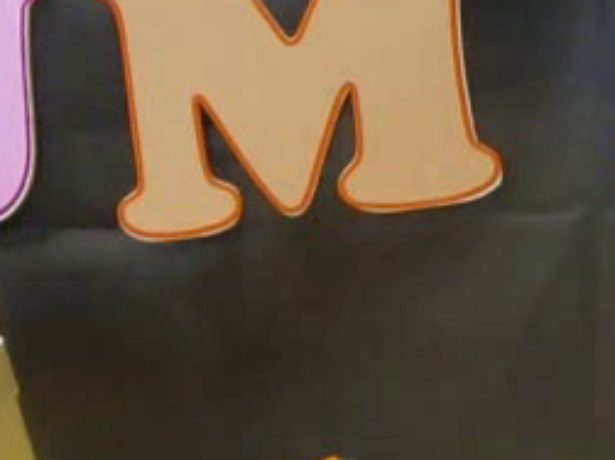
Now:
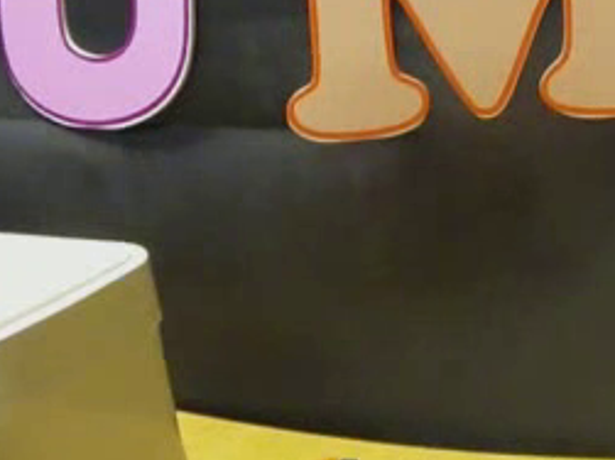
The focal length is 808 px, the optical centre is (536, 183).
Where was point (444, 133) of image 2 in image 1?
[256, 230]
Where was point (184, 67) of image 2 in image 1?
[29, 173]
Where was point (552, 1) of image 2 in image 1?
[343, 109]
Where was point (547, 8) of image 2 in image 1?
[340, 116]
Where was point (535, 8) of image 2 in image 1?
[329, 116]
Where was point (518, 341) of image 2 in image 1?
[339, 415]
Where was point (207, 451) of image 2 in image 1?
out of view
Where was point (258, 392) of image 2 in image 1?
out of view
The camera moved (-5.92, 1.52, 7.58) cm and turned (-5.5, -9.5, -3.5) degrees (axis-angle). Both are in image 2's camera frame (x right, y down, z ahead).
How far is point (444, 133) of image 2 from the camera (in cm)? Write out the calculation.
In image 1: (256, 230)
Lens distortion: too large to triangulate
Depth ≈ 64.3 cm
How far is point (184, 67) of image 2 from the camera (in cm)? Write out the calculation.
In image 1: (29, 173)
Lens distortion: too large to triangulate
Depth ≈ 65.7 cm
